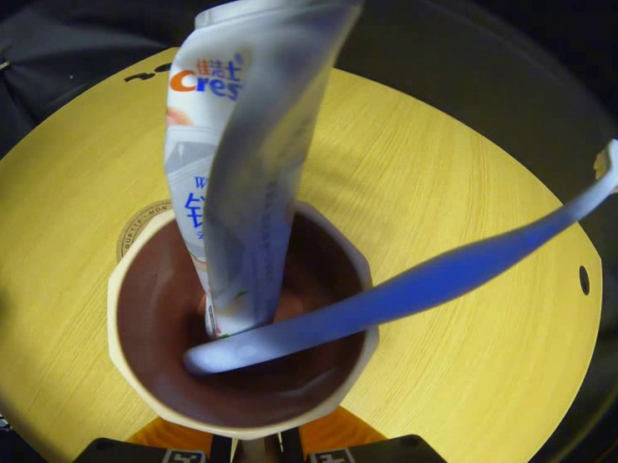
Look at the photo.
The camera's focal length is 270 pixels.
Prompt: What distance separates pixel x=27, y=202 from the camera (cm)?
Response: 20.8 cm

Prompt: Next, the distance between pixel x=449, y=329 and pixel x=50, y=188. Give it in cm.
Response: 47.1 cm

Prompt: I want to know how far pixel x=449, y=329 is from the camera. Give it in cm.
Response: 19.5 cm

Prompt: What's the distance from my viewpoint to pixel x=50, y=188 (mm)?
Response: 218 mm

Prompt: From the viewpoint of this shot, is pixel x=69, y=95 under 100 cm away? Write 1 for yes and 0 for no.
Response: 1

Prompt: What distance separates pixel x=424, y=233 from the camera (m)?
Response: 0.236 m

